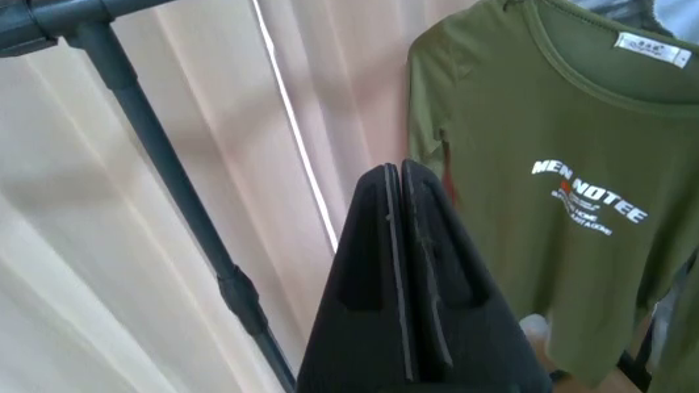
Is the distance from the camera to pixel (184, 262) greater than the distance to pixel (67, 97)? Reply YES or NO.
YES.
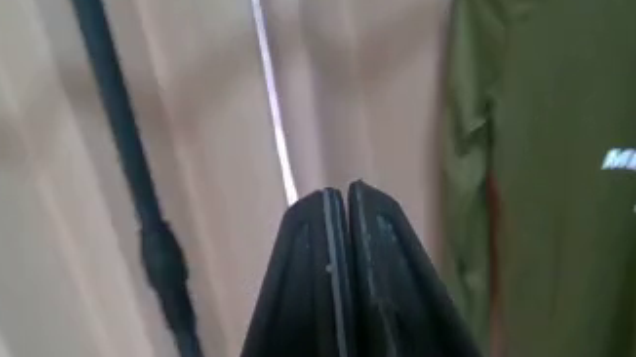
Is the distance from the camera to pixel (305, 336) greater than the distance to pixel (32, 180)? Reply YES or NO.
NO.
